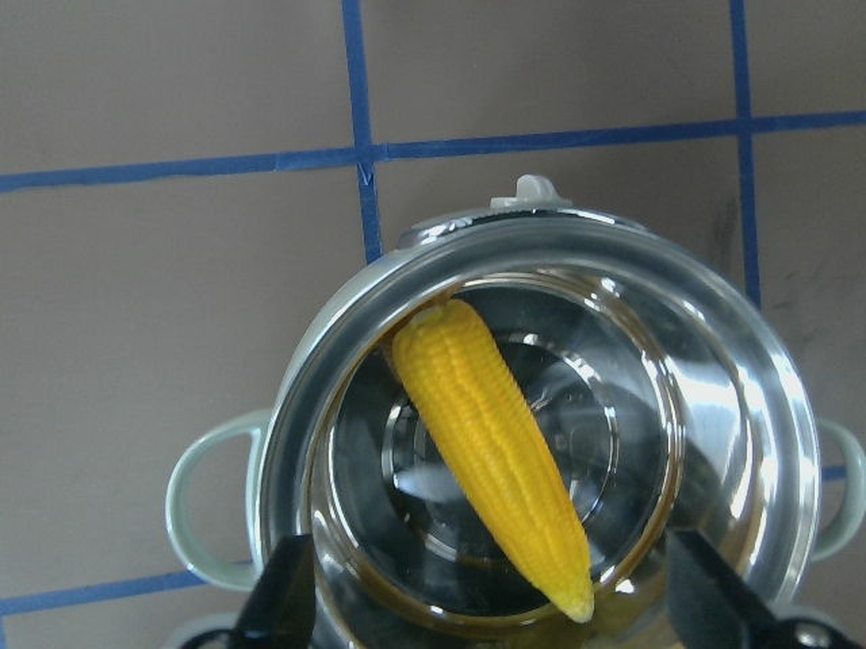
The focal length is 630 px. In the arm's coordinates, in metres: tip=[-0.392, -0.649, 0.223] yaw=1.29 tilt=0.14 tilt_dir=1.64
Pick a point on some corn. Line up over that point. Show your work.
Corn: pixel (452, 371)
Where the gripper would land: (425, 433)
Error right in the picture ≈ 0.011 m
Error up in the picture ≈ 0.031 m
Picture right, in the arm's axes = (cos(yaw), sin(yaw)) = (cos(1.29), sin(1.29)) = (0.277, 0.961)
Picture up, in the arm's axes = (-sin(yaw), cos(yaw)) = (-0.961, 0.277)
Move = error right · picture right + error up · picture up = 0.011 · (0.277, 0.961) + 0.031 · (-0.961, 0.277) = (-0.027, 0.019) m
New position = tip + move = (-0.392, -0.649) + (-0.027, 0.019) = (-0.419, -0.630) m
Distance to move = √((-0.027)² + 0.019²) = 0.033 m
Lined up already (within 0.02 m)? 0.033 ≥ 0.02, so no
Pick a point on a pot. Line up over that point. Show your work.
Pot: pixel (659, 384)
Where the gripper would land: (425, 433)
Error right in the picture ≈ 0.124 m
Error up in the picture ≈ 0.017 m
Picture right, in the arm's axes = (cos(yaw), sin(yaw)) = (cos(1.29), sin(1.29)) = (0.277, 0.961)
Picture up, in the arm's axes = (-sin(yaw), cos(yaw)) = (-0.961, 0.277)
Move = error right · picture right + error up · picture up = 0.124 · (0.277, 0.961) + 0.017 · (-0.961, 0.277) = (0.018, 0.124) m
New position = tip + move = (-0.392, -0.649) + (0.018, 0.124) = (-0.374, -0.525) m
Distance to move = √(0.018² + 0.124²) = 0.125 m
Lined up already (within 0.02 m)? 0.125 ≥ 0.02, so no
